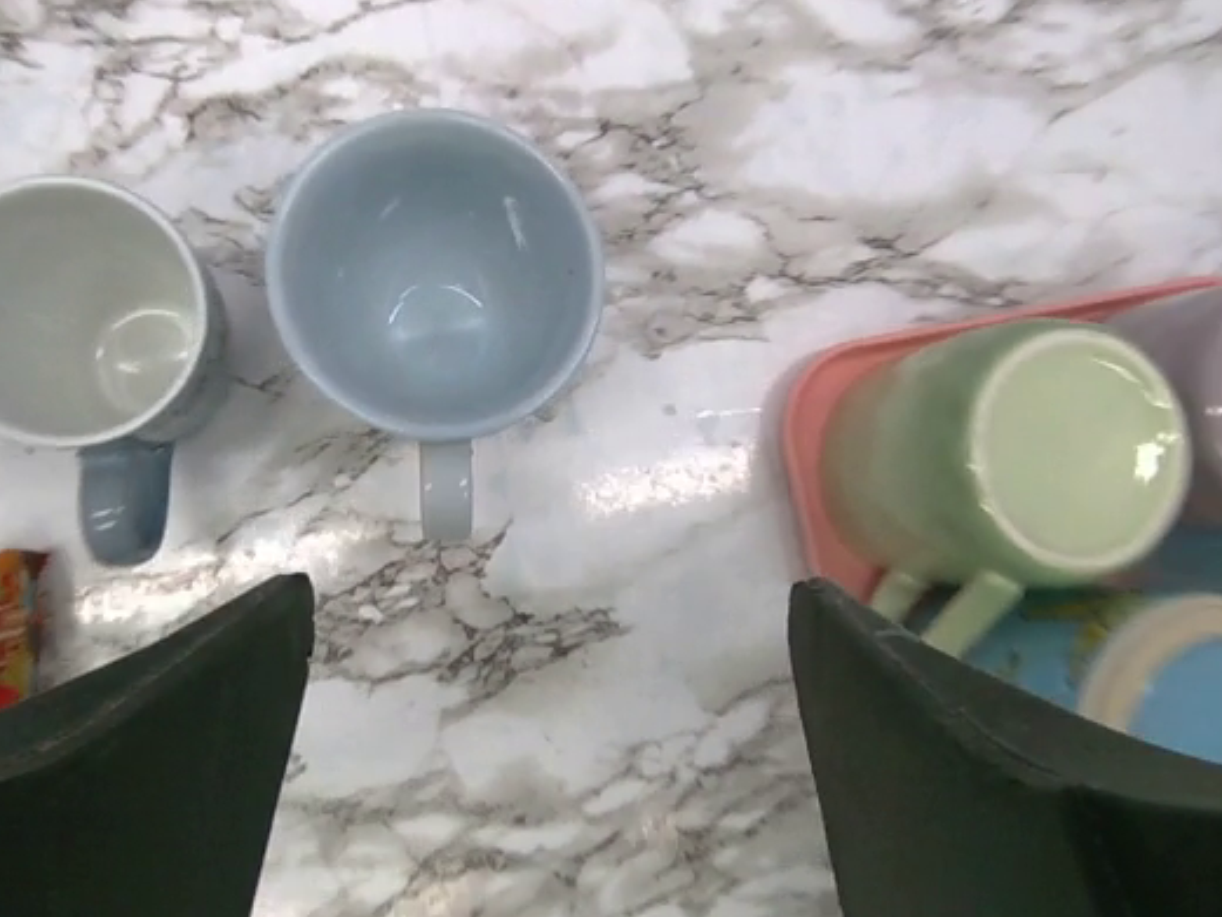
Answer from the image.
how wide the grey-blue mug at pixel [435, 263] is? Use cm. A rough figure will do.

8 centimeters

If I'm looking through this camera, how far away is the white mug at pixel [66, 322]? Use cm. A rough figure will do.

29 centimeters

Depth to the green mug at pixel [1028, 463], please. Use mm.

265 millimeters

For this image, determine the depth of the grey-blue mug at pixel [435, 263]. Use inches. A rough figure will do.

12 inches

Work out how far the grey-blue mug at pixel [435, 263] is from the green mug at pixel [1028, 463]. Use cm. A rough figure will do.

19 centimeters

